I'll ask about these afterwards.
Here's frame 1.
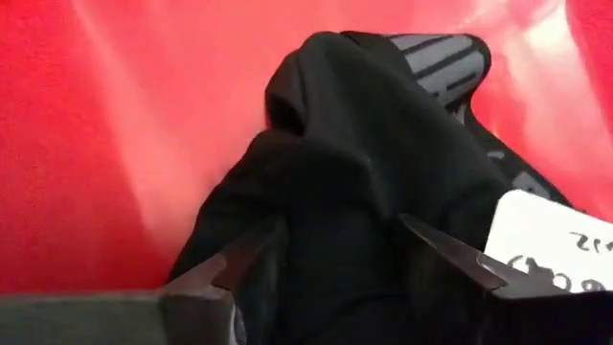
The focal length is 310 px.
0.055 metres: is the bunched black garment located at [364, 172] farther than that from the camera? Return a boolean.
true

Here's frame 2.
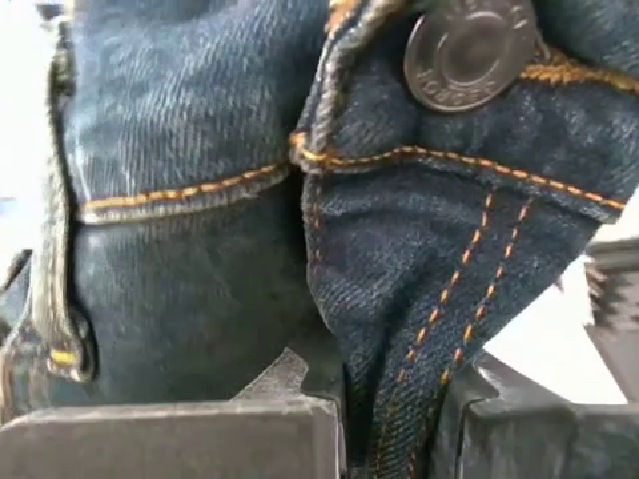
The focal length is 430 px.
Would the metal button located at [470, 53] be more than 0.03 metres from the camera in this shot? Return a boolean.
true

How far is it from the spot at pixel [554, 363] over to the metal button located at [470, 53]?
0.733 metres

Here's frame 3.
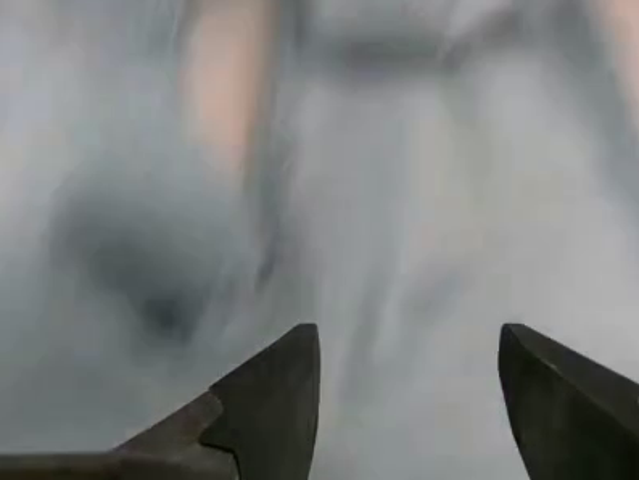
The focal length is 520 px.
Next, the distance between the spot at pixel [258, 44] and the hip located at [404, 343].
0.164 metres

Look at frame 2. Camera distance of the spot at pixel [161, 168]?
0.073 metres

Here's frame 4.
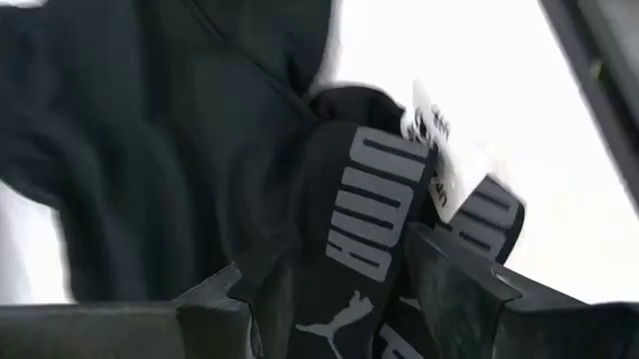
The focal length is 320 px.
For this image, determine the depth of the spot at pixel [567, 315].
0.044 metres

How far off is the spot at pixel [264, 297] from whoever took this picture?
0.065 metres

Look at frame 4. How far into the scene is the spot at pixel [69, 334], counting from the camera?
0.035 metres

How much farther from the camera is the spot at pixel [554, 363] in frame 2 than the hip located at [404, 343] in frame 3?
0.437 metres

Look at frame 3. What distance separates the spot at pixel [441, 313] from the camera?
0.242 metres

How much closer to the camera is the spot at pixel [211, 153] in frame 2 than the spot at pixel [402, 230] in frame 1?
0.022 metres

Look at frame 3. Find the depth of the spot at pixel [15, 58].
0.226 metres

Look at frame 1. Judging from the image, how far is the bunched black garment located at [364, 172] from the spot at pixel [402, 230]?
0.022 metres

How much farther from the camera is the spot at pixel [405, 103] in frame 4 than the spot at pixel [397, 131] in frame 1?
0.049 metres

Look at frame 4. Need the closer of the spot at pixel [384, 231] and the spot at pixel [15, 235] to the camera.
the spot at pixel [384, 231]

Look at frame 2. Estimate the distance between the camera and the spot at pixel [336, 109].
0.069 metres

